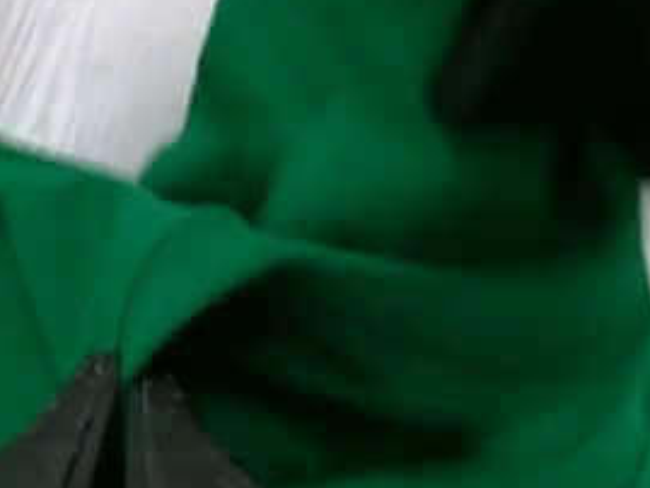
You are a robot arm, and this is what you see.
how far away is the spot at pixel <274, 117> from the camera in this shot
The spot at pixel <274, 117> sits about 200 millimetres away.
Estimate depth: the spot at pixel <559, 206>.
I'd estimate 156 millimetres.
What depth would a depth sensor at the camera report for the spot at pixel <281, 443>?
The depth is 174 millimetres.
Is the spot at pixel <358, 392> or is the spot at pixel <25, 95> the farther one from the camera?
My answer is the spot at pixel <25, 95>.
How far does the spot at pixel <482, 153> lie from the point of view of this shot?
About 158 millimetres.
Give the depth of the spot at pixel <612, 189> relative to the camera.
The depth is 149 millimetres.
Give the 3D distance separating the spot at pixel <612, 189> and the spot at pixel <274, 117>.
75 millimetres or so.
